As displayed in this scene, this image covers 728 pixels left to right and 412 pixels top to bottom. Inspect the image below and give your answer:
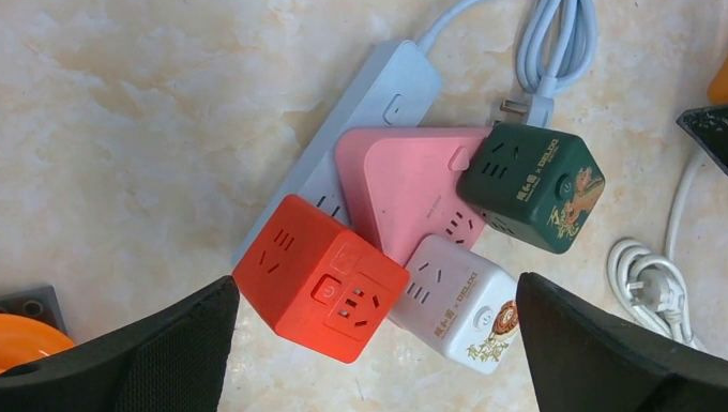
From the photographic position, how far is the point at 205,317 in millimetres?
117

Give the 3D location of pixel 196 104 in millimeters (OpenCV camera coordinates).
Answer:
(-99, -60, 279)

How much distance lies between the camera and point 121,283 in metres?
0.28

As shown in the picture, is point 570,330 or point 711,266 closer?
point 570,330

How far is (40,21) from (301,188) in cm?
16.3

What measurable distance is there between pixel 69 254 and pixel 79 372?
23.1 cm

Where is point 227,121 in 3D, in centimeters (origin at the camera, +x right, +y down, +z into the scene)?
(-8.2, -5.1, 28.5)

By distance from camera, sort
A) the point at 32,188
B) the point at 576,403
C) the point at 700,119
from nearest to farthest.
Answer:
the point at 576,403, the point at 32,188, the point at 700,119

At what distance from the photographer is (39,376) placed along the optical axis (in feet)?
0.23

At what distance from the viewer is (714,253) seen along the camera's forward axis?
42.2cm

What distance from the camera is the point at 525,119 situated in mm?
318

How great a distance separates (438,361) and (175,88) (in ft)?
0.85

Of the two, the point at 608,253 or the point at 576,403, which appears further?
the point at 608,253

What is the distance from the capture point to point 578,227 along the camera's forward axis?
0.27 m

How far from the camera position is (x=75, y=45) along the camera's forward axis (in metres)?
0.26

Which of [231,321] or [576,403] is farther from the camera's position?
[231,321]

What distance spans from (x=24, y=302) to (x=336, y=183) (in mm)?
184

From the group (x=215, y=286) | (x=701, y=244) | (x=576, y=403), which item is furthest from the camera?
(x=701, y=244)

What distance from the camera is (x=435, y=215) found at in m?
0.28

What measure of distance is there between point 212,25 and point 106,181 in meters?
0.11

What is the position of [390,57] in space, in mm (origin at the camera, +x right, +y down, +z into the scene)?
(15, -86, 271)

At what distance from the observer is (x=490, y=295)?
0.24m
